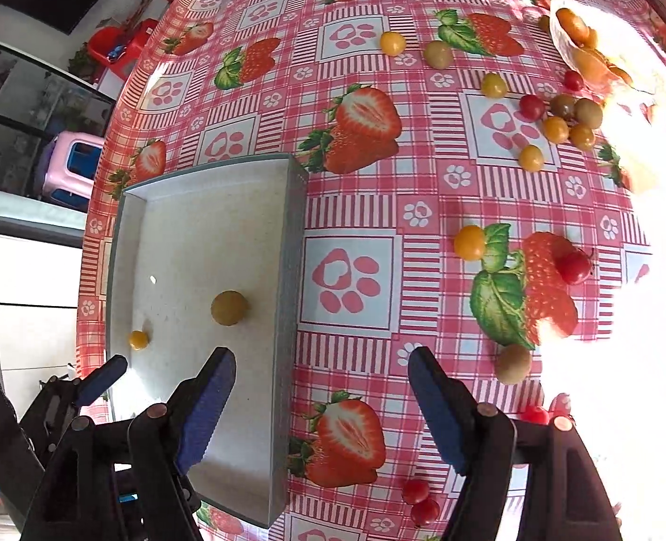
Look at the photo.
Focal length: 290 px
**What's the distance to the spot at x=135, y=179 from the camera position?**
274mm

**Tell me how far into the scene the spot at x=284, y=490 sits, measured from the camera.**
180mm

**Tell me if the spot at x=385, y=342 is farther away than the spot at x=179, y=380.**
no

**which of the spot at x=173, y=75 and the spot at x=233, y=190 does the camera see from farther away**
the spot at x=173, y=75

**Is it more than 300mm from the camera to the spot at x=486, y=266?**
no

